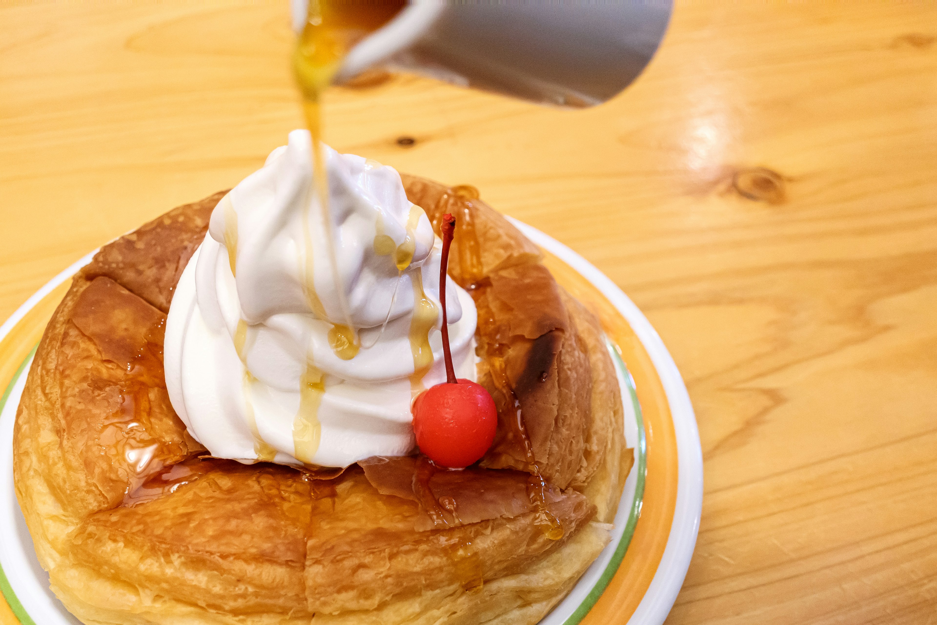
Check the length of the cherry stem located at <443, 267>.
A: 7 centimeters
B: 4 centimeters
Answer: B
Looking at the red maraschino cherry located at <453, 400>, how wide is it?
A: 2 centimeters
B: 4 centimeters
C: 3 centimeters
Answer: A
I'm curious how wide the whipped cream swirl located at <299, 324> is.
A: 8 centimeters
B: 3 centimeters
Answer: A
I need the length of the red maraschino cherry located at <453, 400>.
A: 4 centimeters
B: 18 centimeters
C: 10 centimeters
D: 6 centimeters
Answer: D
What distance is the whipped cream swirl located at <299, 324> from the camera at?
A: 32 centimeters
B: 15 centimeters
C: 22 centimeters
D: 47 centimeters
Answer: C
